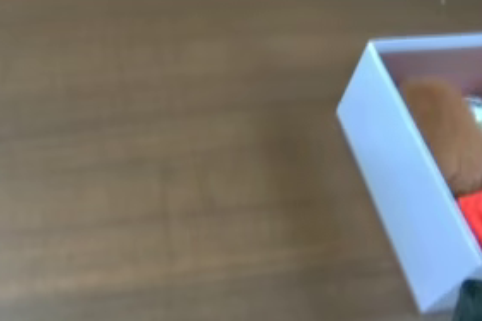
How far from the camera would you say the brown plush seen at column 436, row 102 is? ~42.3 cm
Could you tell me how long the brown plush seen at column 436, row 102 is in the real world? ~9.2 cm
